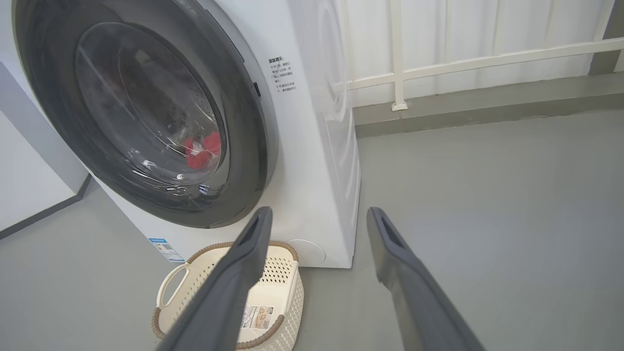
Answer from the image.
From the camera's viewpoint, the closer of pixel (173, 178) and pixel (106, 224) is pixel (173, 178).
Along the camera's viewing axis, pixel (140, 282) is 719 mm out.
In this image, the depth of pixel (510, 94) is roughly 991 mm.
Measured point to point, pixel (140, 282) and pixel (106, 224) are 553 mm apart.
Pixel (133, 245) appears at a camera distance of 885 mm.
